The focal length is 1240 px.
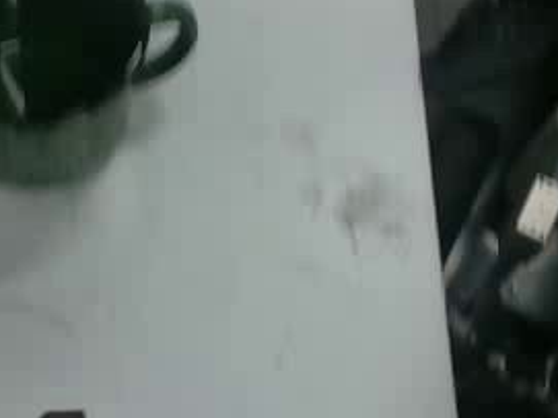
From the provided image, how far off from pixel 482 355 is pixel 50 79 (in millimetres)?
554

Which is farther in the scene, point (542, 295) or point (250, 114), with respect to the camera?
point (542, 295)

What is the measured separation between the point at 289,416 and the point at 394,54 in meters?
0.18

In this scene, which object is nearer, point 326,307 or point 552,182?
point 326,307

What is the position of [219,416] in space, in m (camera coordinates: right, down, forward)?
(-0.025, 0.086, 0.514)

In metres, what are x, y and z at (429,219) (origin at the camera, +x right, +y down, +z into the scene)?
(0.066, 0.005, 0.564)

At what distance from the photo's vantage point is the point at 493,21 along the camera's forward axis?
3.623 ft

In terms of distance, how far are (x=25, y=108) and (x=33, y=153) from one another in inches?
2.21

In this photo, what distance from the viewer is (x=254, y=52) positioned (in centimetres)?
58.3

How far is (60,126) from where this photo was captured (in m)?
0.47

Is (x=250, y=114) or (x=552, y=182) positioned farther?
(x=552, y=182)

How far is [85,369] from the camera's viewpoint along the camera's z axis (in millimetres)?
512

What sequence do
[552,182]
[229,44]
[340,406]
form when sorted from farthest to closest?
[552,182] > [229,44] > [340,406]

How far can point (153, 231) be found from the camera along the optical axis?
541 millimetres

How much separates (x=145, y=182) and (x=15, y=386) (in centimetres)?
10.8

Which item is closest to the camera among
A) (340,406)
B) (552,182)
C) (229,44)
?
(340,406)

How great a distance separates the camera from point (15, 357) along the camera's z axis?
509mm

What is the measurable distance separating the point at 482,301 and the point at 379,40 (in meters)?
0.45

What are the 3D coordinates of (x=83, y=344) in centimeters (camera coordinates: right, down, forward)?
(-8.2, 5.7, 51.6)

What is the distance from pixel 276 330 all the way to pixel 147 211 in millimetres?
77

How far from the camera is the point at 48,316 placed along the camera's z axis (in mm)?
518

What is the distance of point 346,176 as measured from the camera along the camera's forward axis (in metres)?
0.57

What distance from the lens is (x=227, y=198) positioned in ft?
1.81
